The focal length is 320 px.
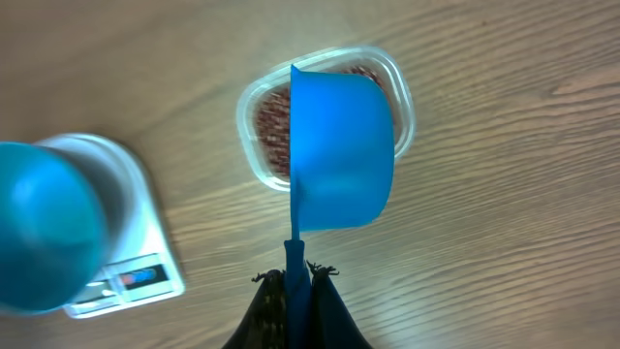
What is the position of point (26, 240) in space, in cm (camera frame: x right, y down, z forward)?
(-31.7, 7.7, 35.2)

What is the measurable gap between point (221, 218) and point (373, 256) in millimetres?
190

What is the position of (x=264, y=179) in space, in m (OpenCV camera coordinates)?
(-0.041, 0.006, 0.301)

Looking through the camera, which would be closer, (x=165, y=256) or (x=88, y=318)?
(x=165, y=256)

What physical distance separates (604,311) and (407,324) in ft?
0.74

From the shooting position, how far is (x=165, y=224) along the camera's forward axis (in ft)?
1.28

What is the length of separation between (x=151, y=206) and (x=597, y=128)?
0.51 metres

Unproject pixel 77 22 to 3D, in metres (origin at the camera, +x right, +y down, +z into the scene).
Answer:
(-0.273, -0.178, 0.369)

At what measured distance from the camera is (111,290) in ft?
1.28

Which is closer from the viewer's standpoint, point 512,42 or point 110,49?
point 512,42

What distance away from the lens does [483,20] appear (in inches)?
13.29

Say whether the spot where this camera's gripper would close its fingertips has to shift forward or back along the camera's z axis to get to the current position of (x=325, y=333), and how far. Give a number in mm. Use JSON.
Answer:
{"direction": "back", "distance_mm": 35}

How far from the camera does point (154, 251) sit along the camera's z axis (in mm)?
377

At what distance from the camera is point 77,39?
0.37 meters

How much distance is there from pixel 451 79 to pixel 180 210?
0.35 m

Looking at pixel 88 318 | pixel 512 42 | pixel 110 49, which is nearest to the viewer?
pixel 512 42

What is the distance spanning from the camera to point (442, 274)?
0.37 meters

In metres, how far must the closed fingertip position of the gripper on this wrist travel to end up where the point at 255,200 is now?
0.29

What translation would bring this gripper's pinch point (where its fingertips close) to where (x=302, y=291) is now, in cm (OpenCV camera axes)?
(-0.1, -0.5, -1.6)

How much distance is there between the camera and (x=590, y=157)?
0.35 meters

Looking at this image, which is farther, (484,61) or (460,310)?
(460,310)

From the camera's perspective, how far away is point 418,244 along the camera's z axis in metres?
0.37

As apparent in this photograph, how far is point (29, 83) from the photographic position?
1.255 feet

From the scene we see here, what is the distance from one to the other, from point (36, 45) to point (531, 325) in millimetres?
685

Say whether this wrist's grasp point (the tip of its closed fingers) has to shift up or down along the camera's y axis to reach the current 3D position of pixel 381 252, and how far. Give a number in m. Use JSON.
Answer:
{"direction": "down", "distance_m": 0.060}

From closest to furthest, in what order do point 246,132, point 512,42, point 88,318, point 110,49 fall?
point 246,132 < point 512,42 < point 110,49 < point 88,318

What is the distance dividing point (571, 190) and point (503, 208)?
0.249 ft
